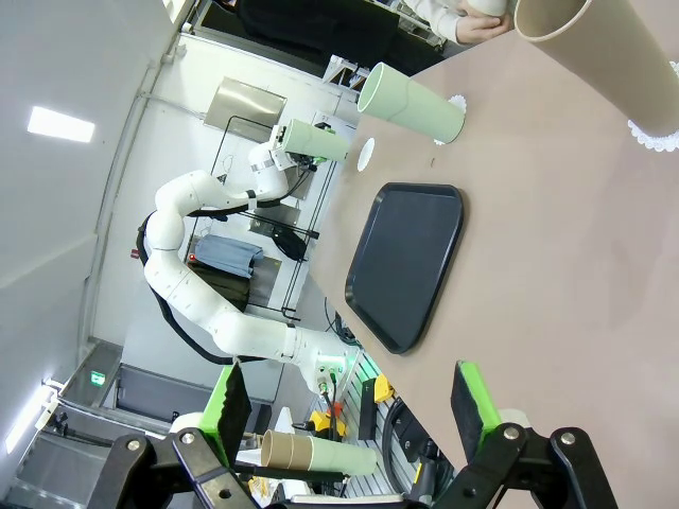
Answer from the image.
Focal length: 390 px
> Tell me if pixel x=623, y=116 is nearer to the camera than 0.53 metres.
yep
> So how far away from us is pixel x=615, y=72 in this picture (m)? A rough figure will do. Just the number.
0.20
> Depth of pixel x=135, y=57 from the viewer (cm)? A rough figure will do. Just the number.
284
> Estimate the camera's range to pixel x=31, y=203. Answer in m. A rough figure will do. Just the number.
2.05
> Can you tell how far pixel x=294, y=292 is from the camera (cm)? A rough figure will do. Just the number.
457
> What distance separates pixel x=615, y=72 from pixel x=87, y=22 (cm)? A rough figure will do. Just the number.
288
